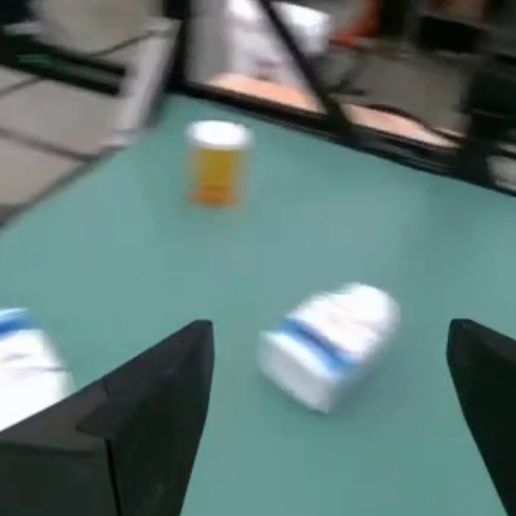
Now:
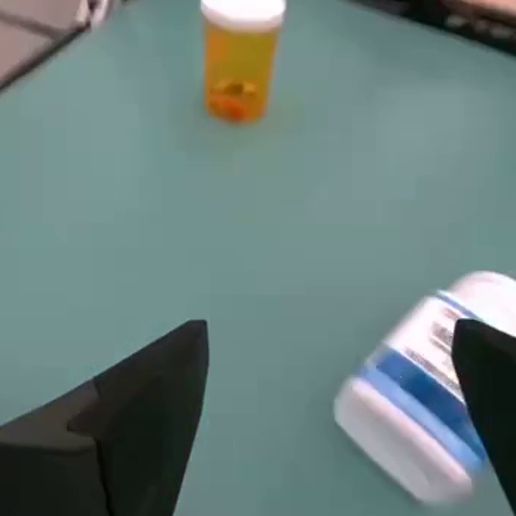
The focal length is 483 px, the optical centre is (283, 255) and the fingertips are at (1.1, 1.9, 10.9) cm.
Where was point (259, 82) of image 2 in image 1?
[231, 182]
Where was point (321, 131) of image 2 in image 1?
[274, 213]
